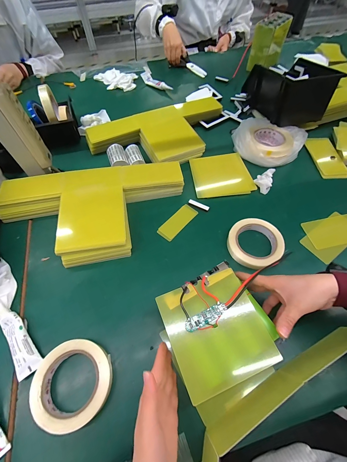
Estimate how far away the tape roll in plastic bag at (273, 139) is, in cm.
59.9
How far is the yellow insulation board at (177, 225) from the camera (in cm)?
49.9
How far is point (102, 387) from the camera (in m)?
0.319
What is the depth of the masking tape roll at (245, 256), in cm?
45.5
